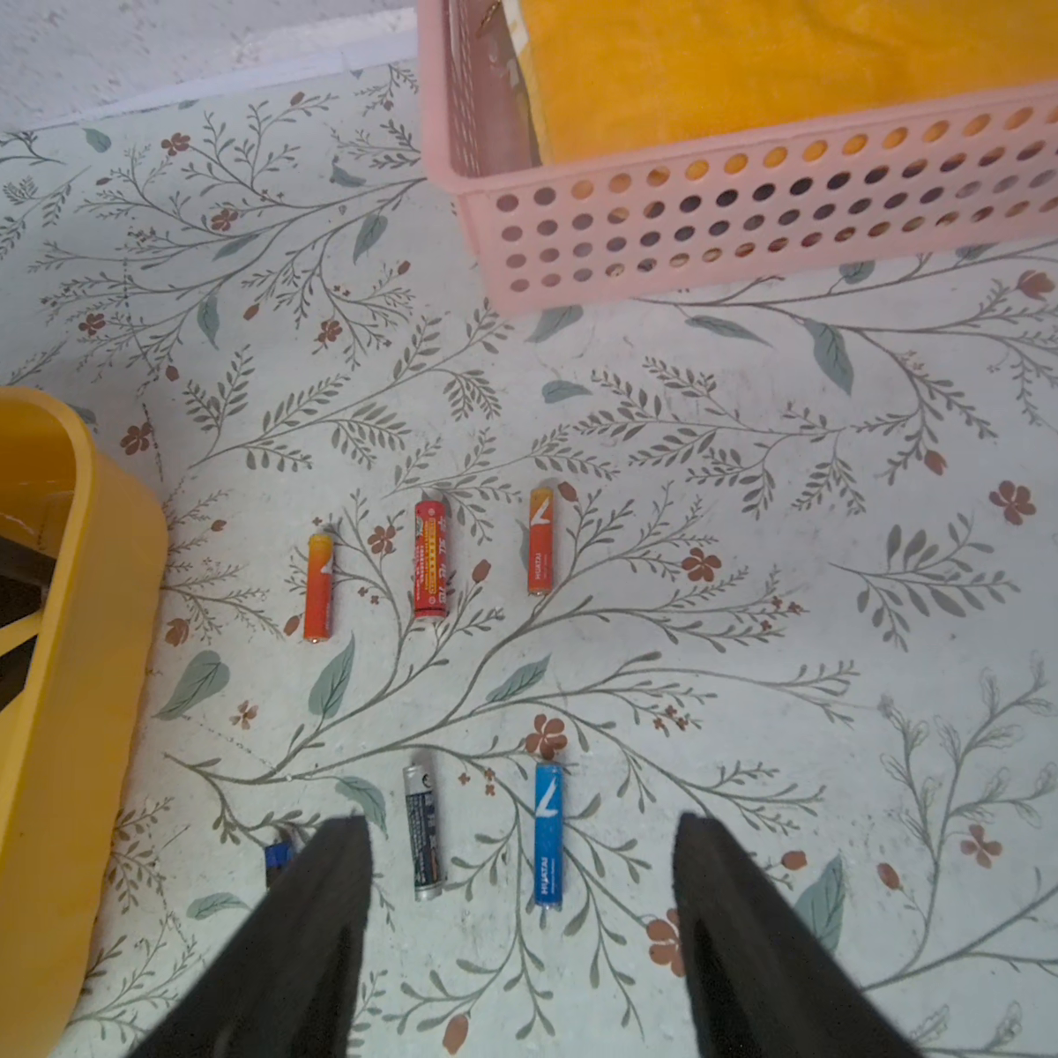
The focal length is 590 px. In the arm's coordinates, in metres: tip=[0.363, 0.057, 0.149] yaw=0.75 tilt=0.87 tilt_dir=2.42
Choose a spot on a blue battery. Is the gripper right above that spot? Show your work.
Blue battery: at (547, 784)
Spot straight below the gripper: (567, 819)
Error right in the picture: about -0.007 m
Error up in the picture: about 0.012 m
Picture right, in the arm's axes = (cos(yaw), sin(yaw)) = (cos(0.75), sin(0.75)) = (0.732, 0.682)
Picture up, in the arm's axes = (-sin(yaw), cos(yaw)) = (-0.682, 0.732)
Move = error right * picture right + error up * picture up = -0.007 * (0.732, 0.682) + 0.012 * (-0.682, 0.732) = (-0.013, 0.004) m
New position = tip + move = (0.363, 0.057) + (-0.013, 0.004) = (0.350, 0.061) m
Distance to move = sqrt((-0.013)^2 + 0.004^2) = 0.014 m
Lined up (within 0.02 m)? 0.014 < 0.02, so yes
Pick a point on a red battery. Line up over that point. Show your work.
Red battery: at (430, 512)
Spot straight below the gripper: (567, 819)
Error right in the picture: about -0.056 m
Error up in the picture: about 0.112 m
Picture right, in the arm's axes = (cos(yaw), sin(yaw)) = (cos(0.75), sin(0.75)) = (0.732, 0.682)
Picture up, in the arm's axes = (-sin(yaw), cos(yaw)) = (-0.682, 0.732)
Move = error right * picture right + error up * picture up = -0.056 * (0.732, 0.682) + 0.112 * (-0.682, 0.732) = (-0.117, 0.044) m
New position = tip + move = (0.363, 0.057) + (-0.117, 0.044) = (0.246, 0.101) m
Distance to move = sqrt((-0.117)^2 + 0.044^2) = 0.125 m
Lined up already (within 0.02 m)? 0.125 >= 0.02, so no
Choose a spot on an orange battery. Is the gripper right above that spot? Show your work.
Orange battery: at (318, 589)
Spot straight below the gripper: (567, 819)
Error right in the picture: about -0.104 m
Error up in the picture: about 0.082 m
Picture right, in the arm's axes = (cos(yaw), sin(yaw)) = (cos(0.75), sin(0.75)) = (0.732, 0.682)
Picture up, in the arm's axes = (-sin(yaw), cos(yaw)) = (-0.682, 0.732)
Move = error right * picture right + error up * picture up = -0.104 * (0.732, 0.682) + 0.082 * (-0.682, 0.732) = (-0.132, -0.011) m
New position = tip + move = (0.363, 0.057) + (-0.132, -0.011) = (0.231, 0.046) m
Distance to move = sqrt((-0.132)^2 + (-0.011)^2) = 0.132 m
Lined up (within 0.02 m)? 0.132 >= 0.02, so no
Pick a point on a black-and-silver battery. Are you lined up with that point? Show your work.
Black-and-silver battery: at (418, 780)
Spot straight below the gripper: (567, 819)
Error right in the picture: about -0.056 m
Error up in the picture: about 0.012 m
Picture right, in the arm's axes = (cos(yaw), sin(yaw)) = (cos(0.75), sin(0.75)) = (0.732, 0.682)
Picture up, in the arm's axes = (-sin(yaw), cos(yaw)) = (-0.682, 0.732)
Move = error right * picture right + error up * picture up = -0.056 * (0.732, 0.682) + 0.012 * (-0.682, 0.732) = (-0.049, -0.029) m
New position = tip + move = (0.363, 0.057) + (-0.049, -0.029) = (0.314, 0.028) m
Distance to move = sqrt((-0.049)^2 + (-0.029)^2) = 0.057 m
Lined up (within 0.02 m)? 0.057 >= 0.02, so no
